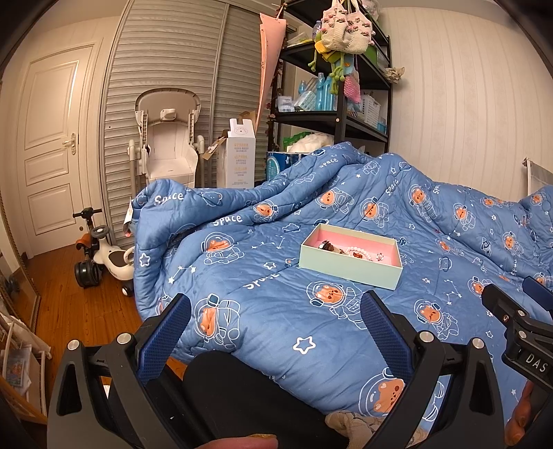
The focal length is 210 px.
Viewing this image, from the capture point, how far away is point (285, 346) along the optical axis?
9.08 inches

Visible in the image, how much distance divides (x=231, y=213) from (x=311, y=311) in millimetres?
349

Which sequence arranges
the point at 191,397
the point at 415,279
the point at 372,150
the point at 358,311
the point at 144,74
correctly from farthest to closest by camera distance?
the point at 372,150, the point at 144,74, the point at 415,279, the point at 358,311, the point at 191,397

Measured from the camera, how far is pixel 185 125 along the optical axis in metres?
1.267

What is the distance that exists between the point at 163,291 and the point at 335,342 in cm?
31.2

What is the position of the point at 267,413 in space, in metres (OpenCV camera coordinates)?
(-0.009, 0.197, 0.168)

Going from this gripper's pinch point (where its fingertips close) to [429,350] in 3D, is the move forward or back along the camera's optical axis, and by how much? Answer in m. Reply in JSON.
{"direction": "back", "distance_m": 0.079}

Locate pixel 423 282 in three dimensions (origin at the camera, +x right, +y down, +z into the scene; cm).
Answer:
(31.7, 10.6, 36.5)

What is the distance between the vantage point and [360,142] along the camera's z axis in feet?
4.952

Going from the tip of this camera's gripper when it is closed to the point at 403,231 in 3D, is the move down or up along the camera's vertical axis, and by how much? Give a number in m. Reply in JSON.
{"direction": "up", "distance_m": 0.038}

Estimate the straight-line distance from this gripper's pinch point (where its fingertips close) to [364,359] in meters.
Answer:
0.174

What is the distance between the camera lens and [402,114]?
120.4 centimetres

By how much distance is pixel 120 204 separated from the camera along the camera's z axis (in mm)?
1196

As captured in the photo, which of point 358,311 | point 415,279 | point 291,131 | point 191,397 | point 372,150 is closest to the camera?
point 191,397

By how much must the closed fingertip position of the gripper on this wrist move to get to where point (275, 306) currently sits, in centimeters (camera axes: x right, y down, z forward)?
(0.0, 7.0, 16.0)

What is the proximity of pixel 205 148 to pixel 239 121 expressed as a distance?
2.875ft

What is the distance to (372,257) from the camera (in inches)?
18.00

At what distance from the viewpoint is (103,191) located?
108.1 cm

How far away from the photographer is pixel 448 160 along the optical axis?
104.8cm

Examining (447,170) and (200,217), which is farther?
(447,170)

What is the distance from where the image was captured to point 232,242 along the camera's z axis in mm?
450

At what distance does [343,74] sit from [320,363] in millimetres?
994

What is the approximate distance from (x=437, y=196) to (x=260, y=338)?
0.735 meters

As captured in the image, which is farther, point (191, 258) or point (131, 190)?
point (131, 190)

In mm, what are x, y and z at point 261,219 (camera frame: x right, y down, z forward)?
(-40, -34, 567)

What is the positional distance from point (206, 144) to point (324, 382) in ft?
5.519

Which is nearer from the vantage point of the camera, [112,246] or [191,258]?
[191,258]
